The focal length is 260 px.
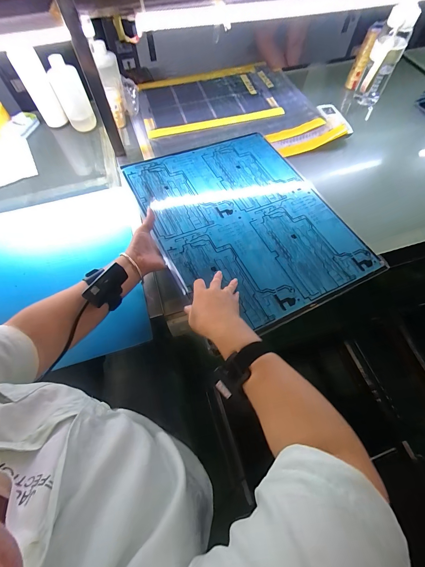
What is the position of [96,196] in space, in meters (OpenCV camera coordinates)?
(-0.300, -0.225, 0.680)

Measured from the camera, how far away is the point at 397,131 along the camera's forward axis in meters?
0.904

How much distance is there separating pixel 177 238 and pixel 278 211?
0.253 m

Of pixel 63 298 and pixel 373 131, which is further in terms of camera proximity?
pixel 373 131

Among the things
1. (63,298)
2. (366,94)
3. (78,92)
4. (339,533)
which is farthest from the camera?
(366,94)

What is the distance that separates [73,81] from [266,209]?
59.9 centimetres

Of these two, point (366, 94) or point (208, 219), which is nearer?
point (208, 219)

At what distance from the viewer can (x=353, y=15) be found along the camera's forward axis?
159.5 centimetres

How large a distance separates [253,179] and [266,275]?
0.950 feet

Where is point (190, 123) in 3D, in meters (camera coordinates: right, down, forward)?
(-0.067, -0.480, 0.787)

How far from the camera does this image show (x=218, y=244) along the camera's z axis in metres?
0.571

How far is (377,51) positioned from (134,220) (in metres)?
0.839

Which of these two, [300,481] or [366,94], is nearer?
[300,481]

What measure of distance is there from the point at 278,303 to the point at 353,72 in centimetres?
86.6

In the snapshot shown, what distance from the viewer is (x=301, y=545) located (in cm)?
15.5

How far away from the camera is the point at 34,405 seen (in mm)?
266

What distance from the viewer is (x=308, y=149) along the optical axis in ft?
2.420

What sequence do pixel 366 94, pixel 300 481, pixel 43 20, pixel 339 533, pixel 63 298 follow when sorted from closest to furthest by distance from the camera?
pixel 339 533 < pixel 300 481 < pixel 63 298 < pixel 43 20 < pixel 366 94

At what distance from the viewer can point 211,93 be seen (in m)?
0.877

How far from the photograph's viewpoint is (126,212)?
72.3cm

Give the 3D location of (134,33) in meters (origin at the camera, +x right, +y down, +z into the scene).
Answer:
(-0.164, -0.527, 0.552)

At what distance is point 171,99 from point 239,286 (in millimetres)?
683

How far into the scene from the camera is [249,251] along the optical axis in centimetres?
56.9
